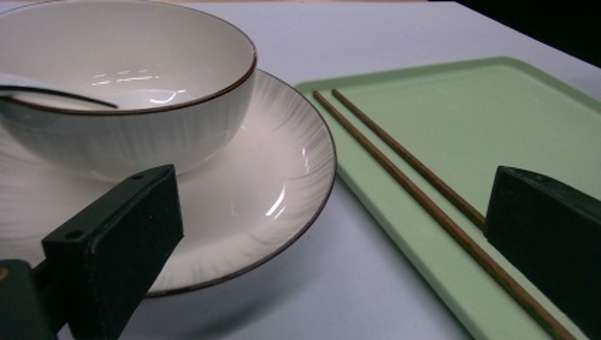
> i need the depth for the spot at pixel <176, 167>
13 cm
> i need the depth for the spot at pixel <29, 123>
10 cm
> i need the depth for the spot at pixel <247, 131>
22 cm
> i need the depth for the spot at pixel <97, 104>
17 cm
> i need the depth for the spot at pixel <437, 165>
24 cm
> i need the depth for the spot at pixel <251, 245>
15 cm
